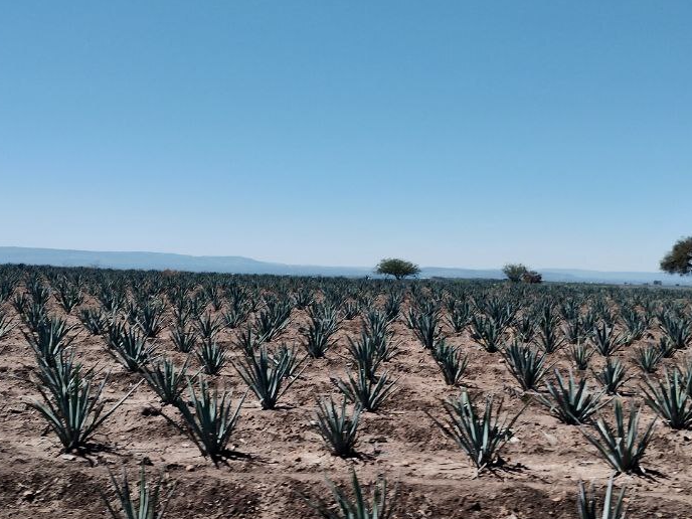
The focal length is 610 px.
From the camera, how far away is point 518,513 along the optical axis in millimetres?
3979

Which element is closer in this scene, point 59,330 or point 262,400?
point 262,400

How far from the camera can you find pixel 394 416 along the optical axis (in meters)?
5.87

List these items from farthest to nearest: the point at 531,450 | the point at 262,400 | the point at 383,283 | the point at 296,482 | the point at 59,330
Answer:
1. the point at 383,283
2. the point at 59,330
3. the point at 262,400
4. the point at 531,450
5. the point at 296,482

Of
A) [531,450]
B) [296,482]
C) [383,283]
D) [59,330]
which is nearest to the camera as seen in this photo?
[296,482]

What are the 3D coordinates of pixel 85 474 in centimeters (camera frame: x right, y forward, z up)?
(-188, 436, -156)

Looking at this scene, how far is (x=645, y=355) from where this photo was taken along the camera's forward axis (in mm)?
8493

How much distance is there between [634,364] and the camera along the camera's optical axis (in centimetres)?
887

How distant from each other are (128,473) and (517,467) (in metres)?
2.91

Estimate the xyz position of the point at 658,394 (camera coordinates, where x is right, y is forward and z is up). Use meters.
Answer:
(3.14, 6.12, -1.37)

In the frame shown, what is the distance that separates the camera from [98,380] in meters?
7.16

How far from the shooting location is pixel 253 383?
6.12 meters

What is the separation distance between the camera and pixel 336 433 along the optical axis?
4.85 m

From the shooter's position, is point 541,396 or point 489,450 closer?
point 489,450

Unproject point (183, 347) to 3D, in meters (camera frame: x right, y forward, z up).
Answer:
(-2.44, 9.09, -1.33)

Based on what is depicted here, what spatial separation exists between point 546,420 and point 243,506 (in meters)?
3.19

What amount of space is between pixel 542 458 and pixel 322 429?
1.80 metres

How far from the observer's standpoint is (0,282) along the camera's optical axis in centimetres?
2051

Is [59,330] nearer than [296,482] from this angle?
No

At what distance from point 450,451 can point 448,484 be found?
81 centimetres

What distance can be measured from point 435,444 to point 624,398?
118 inches

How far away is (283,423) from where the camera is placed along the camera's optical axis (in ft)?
18.8

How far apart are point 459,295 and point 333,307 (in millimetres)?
9447
